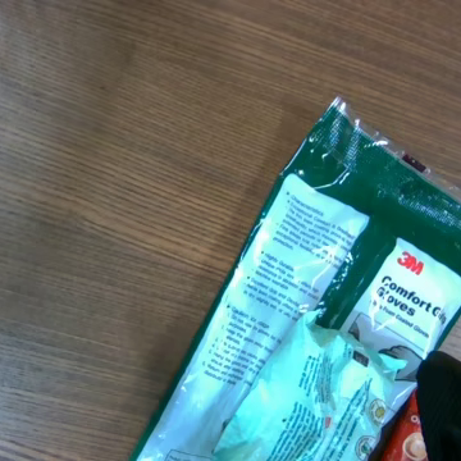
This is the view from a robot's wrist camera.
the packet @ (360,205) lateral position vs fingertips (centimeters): right 9
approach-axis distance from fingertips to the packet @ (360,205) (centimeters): 14
